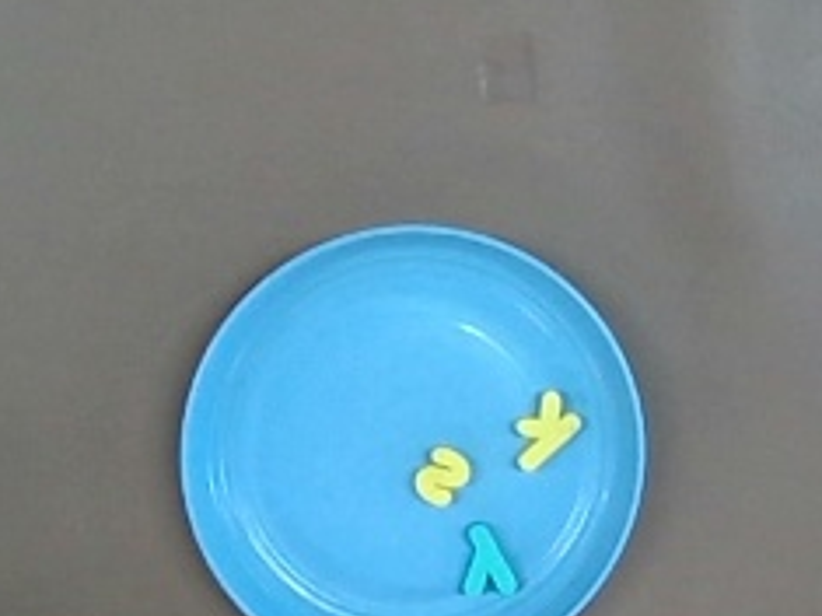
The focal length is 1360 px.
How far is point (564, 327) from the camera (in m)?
0.597
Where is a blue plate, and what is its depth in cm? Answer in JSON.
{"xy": [397, 344], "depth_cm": 59.6}
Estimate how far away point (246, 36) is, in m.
0.583
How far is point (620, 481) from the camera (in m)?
0.599
